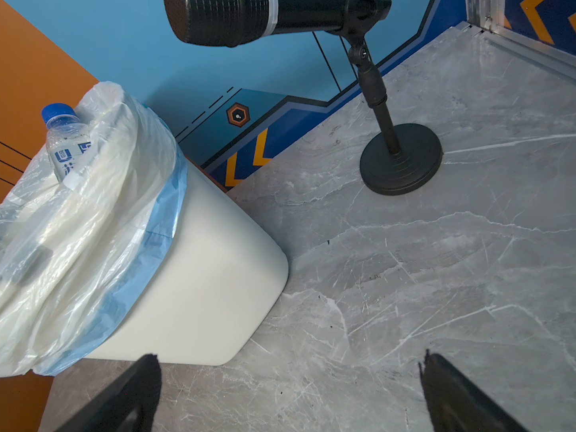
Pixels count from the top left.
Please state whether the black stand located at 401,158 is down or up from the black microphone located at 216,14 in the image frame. down
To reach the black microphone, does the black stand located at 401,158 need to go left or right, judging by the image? left
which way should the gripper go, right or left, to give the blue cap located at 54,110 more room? right
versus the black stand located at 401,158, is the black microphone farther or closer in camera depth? closer
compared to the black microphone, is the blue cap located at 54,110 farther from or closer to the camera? farther
